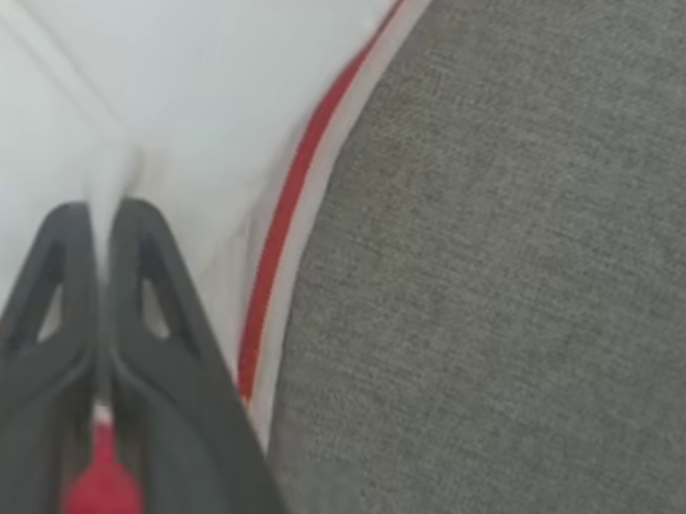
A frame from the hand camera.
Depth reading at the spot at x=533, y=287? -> 174 mm
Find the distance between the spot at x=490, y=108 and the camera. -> 172 mm
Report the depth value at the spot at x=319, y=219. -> 170 mm
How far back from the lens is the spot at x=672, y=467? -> 178 mm
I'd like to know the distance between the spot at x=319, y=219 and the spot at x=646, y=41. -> 68 mm
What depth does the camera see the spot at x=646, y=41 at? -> 175 mm
